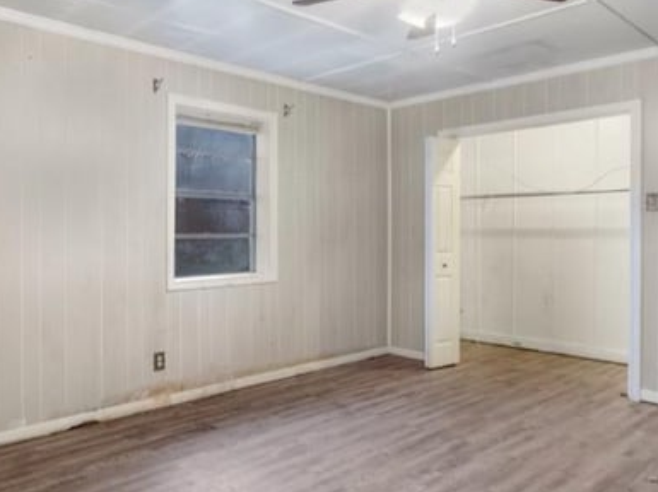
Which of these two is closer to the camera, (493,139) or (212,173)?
(212,173)

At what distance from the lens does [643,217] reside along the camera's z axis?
4261mm

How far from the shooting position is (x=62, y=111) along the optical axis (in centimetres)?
342

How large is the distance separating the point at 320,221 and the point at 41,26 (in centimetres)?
272

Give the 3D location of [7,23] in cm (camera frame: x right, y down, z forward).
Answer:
(-191, -132, 318)

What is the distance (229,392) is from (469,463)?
6.61 feet

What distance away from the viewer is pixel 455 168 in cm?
544

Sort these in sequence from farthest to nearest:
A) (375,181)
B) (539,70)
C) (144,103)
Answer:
(375,181), (539,70), (144,103)

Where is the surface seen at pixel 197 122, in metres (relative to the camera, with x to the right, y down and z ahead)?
(-1.05, -0.98, 4.31)

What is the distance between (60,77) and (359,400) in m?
3.04

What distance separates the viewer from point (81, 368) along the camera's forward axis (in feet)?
11.5

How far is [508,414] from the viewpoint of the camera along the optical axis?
12.8 feet

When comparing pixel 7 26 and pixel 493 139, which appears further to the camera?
pixel 493 139

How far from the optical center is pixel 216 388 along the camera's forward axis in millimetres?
4278

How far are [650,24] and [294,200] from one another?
283 cm

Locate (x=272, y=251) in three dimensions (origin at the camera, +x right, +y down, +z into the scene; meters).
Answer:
(-0.49, 0.05, 4.72)

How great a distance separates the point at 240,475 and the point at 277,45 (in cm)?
283

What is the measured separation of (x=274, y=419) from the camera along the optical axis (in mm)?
3696

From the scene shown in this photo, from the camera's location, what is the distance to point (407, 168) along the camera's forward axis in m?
5.66

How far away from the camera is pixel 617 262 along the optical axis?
5728 millimetres

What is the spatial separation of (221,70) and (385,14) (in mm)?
1479

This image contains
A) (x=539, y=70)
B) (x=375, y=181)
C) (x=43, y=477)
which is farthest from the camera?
(x=375, y=181)

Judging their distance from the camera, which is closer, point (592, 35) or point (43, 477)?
point (43, 477)
